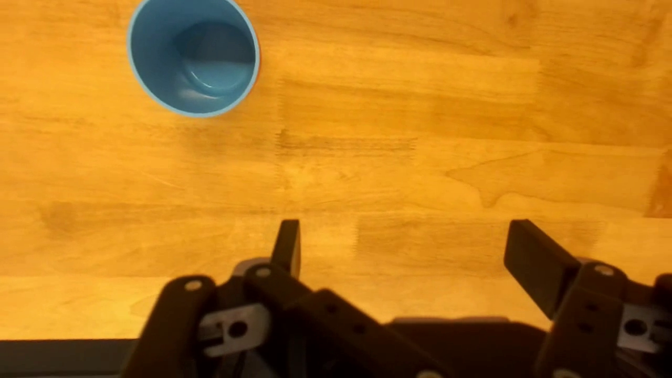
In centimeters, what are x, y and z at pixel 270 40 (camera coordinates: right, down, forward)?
(-5.9, -13.2, 33.8)

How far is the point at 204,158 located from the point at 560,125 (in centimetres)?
35.1

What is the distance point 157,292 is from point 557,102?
0.45 m

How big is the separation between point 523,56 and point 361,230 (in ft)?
0.75

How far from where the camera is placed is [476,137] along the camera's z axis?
382mm

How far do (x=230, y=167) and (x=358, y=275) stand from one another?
173mm

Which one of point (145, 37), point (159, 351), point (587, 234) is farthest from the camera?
point (587, 234)

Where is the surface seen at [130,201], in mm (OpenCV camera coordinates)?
(-196, 10, 364)

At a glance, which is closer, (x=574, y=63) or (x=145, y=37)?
(x=145, y=37)

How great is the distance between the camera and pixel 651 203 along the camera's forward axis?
0.42 meters

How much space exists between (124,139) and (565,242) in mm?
462

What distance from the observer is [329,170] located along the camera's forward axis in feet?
1.24

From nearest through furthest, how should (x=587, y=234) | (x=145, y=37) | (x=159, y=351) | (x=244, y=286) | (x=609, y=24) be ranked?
1. (x=159, y=351)
2. (x=244, y=286)
3. (x=145, y=37)
4. (x=609, y=24)
5. (x=587, y=234)

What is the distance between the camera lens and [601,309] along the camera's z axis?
9.1 cm

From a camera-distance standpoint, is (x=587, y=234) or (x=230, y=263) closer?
(x=230, y=263)

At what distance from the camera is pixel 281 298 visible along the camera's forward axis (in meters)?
0.10

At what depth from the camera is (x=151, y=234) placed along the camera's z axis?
376 millimetres

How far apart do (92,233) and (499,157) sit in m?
0.41

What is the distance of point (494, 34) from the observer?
35.6cm

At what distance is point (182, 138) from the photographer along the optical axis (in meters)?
0.35

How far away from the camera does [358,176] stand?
38.1 centimetres

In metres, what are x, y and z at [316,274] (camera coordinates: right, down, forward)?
(-0.022, 0.088, 0.406)

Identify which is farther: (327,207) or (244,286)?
(327,207)
